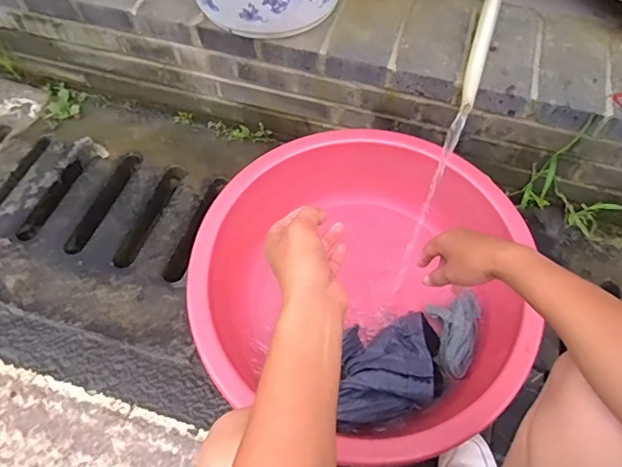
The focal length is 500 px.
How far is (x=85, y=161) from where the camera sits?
106.8cm

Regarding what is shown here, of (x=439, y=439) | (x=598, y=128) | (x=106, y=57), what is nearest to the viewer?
(x=439, y=439)

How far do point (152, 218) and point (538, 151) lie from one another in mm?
748

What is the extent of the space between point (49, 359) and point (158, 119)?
1.741 ft

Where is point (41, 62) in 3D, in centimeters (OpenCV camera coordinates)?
(-58.6, -37.7, 110.6)

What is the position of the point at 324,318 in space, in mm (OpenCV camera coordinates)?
(11, 65, 386)

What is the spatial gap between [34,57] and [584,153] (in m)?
1.14

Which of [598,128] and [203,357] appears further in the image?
[598,128]

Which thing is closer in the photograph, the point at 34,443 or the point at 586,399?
the point at 586,399

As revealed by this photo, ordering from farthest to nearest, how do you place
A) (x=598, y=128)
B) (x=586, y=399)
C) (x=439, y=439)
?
(x=598, y=128) → (x=439, y=439) → (x=586, y=399)

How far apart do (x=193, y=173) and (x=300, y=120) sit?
0.25 meters

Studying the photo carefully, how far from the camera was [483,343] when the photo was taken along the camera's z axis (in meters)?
0.79

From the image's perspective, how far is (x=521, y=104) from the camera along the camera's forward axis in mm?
794

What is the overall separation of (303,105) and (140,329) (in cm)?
50.7

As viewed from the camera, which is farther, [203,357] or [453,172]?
[453,172]

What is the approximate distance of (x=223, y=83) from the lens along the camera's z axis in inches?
38.78

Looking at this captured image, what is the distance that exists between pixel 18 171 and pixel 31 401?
1.582ft

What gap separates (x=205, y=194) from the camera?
102.4cm

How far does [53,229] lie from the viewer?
98.2 cm

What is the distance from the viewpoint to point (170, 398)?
0.82 meters

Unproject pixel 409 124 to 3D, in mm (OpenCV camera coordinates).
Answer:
(187, -207, 915)

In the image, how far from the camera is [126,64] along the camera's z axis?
102.8 centimetres

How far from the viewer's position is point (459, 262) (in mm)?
518
